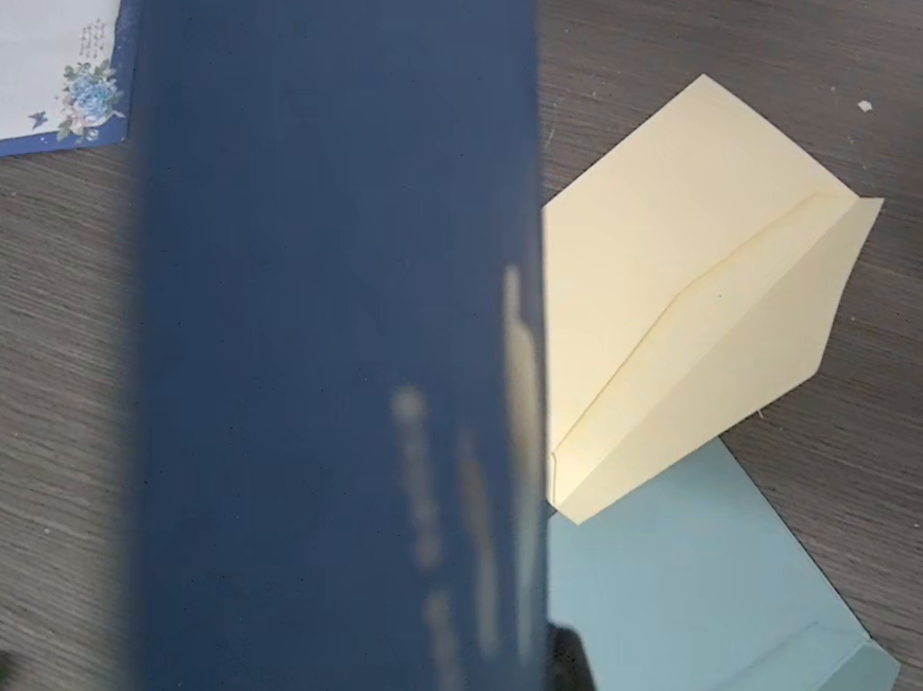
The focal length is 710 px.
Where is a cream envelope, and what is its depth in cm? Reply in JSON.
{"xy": [706, 235], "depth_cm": 36.6}
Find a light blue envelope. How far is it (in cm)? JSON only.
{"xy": [741, 672], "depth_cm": 28.1}
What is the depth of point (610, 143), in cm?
39.8
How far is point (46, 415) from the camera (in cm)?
34.1
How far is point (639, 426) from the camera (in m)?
0.323
